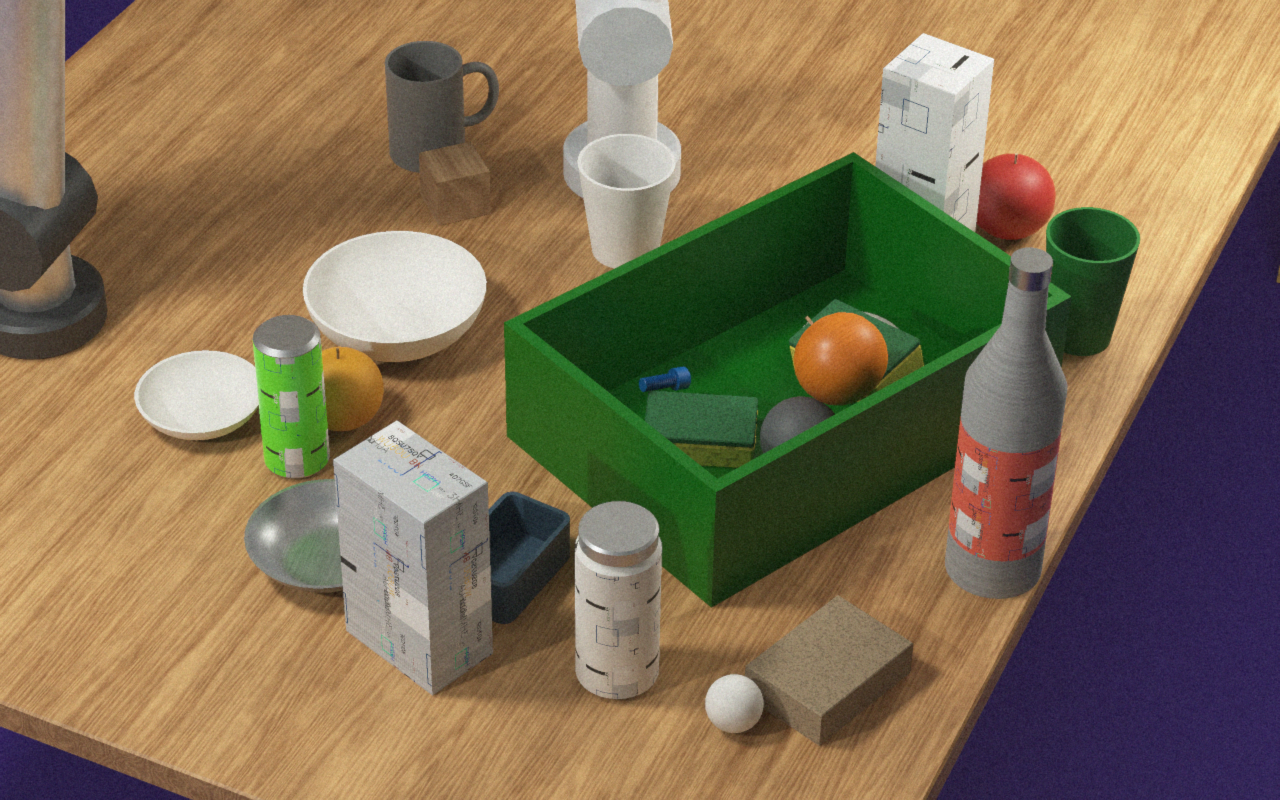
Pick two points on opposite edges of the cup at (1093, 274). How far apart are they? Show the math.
Actual size ≈ 12.5 cm
Edge pixels: (1093, 207), (1093, 354)
Size in pixels = 354 − 207 = 147 px
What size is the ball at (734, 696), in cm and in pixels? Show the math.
Actual size ≈ 4.2 cm
Edge pixels: (734, 674), (734, 732)
Size in pixels = 732 − 674 = 58 px
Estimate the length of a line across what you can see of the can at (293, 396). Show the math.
Actual size ≈ 5.2 cm
Edge pixels: (258, 399), (324, 394)
Size in pixels = √((324 − 258)² + (399 − 394)²) = 66 px
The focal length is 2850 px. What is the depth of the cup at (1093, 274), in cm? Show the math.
Distance = focal length × actual size ÷ size in pixels = 2850 × 12.5 ÷ 147 = 242.3 cm
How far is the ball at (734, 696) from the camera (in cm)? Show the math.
Distance = focal length × actual size ÷ size in pixels = 2850 × 4.2 ÷ 58 = 206.4 cm
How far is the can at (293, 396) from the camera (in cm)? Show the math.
Distance = focal length × actual size ÷ size in pixels = 2850 × 5.2 ÷ 66 = 224.5 cm
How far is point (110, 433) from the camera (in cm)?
234.7
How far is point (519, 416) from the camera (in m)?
2.318
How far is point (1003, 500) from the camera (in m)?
2.144
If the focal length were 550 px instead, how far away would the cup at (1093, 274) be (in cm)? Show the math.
Distance = focal length × actual size ÷ size in pixels = 550 × 12.5 ÷ 147 = 46.8 cm
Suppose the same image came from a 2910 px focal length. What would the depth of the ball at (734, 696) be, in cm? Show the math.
Distance = focal length × actual size ÷ size in pixels = 2910 × 4.2 ÷ 58 = 210.7 cm
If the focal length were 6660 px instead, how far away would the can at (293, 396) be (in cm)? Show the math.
Distance = focal length × actual size ÷ size in pixels = 6660 × 5.2 ÷ 66 = 524.7 cm
